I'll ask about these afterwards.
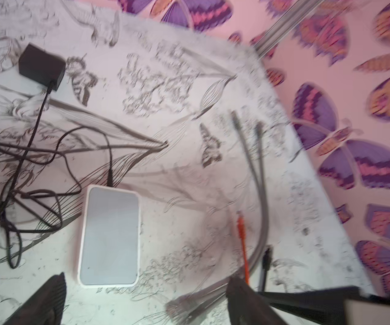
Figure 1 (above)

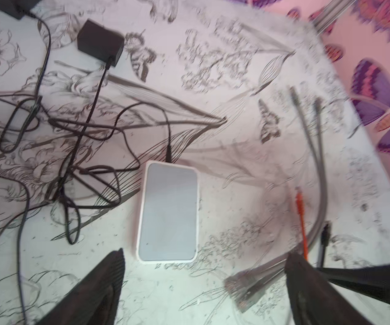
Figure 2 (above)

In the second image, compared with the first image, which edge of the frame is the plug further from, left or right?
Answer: Left.
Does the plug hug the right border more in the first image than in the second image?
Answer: No.
